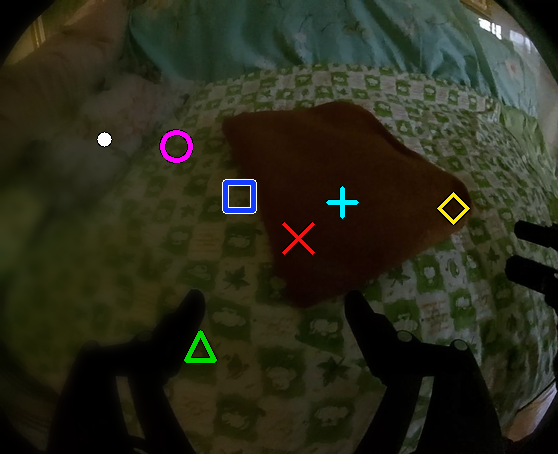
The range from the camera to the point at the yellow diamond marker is 18.9cm.
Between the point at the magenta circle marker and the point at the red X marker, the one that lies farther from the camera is the point at the magenta circle marker.
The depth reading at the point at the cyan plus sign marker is 20.7cm.
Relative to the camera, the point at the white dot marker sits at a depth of 30.3cm.
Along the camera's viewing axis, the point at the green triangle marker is 16.9cm out.
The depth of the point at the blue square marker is 27.8cm.
